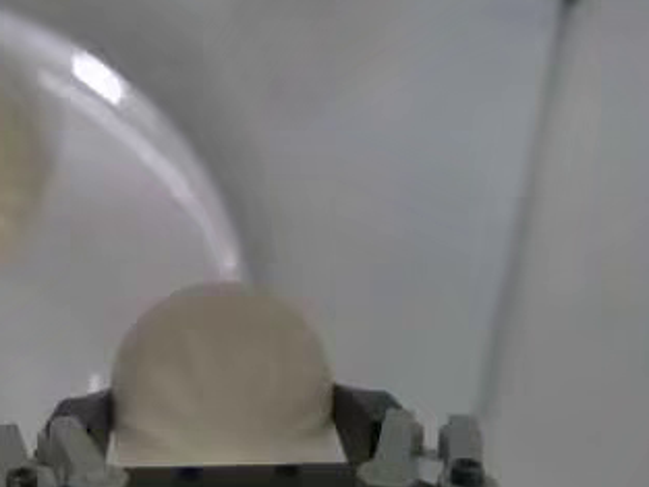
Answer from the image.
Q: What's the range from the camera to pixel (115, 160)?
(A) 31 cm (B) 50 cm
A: A
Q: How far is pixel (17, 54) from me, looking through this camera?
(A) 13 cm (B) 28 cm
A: B
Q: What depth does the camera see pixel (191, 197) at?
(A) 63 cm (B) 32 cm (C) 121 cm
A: B
